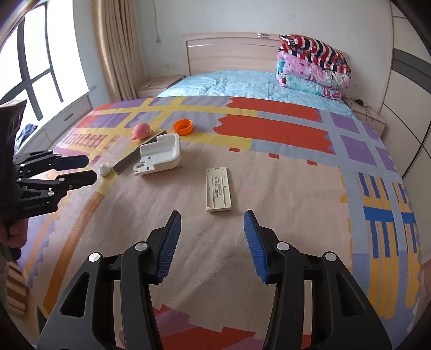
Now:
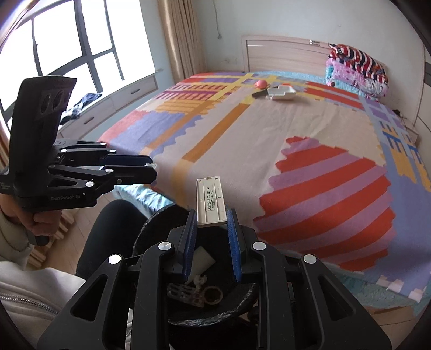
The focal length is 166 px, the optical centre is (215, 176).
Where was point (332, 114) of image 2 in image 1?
[254, 202]
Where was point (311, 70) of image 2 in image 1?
[260, 67]
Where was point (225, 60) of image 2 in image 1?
[165, 65]
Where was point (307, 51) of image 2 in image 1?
[255, 45]
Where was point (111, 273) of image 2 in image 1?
on the gripper
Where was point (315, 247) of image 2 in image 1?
out of view
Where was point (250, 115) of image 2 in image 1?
[94, 232]
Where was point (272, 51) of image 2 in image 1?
[215, 49]
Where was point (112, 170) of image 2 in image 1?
moved
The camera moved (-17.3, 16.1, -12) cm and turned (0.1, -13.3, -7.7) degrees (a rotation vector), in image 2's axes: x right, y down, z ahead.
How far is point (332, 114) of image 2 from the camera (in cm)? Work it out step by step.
Match in image 1: (254, 202)
Lens distortion: too large to triangulate
Estimated depth: about 26.5 cm
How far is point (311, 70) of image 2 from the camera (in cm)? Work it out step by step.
Match in image 1: (260, 67)
Lens distortion: too large to triangulate
Estimated depth: about 137.4 cm
